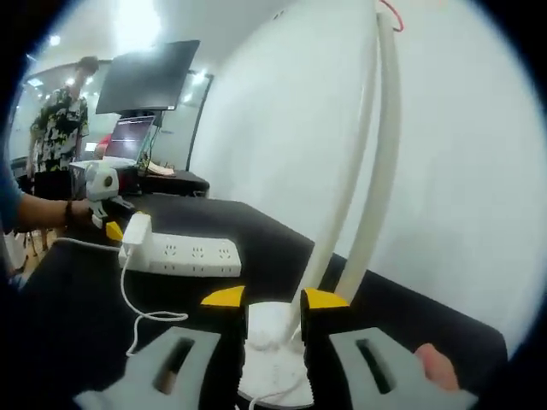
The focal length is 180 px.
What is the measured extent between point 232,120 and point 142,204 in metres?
0.994

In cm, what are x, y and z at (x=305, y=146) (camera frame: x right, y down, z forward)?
(10.6, -21.2, 60.9)

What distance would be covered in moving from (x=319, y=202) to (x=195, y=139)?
2487 millimetres

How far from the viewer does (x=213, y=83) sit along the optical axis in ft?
6.976

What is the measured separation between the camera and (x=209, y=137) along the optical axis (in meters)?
1.684

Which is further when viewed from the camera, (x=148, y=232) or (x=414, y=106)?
(x=414, y=106)

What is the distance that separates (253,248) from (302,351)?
278mm

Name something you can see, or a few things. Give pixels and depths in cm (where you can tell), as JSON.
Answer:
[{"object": "dark side table", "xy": [175, 181], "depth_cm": 129.5}, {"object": "lit laptop screen", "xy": [128, 136], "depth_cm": 61.0}, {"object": "large dark monitor", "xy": [147, 77], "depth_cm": 51.4}, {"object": "patterned shirt", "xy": [58, 119]}]

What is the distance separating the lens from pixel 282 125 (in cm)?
72.8

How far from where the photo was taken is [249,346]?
0.434 feet

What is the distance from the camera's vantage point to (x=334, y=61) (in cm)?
49.5

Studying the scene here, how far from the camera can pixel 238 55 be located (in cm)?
144.6

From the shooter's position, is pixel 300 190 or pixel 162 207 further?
pixel 300 190

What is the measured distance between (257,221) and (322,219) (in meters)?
0.224

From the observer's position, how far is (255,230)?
52.2cm

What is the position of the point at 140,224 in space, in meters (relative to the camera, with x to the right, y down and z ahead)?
(-0.176, 0.023, 0.188)

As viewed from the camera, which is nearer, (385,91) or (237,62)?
(385,91)

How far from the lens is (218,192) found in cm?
127.7
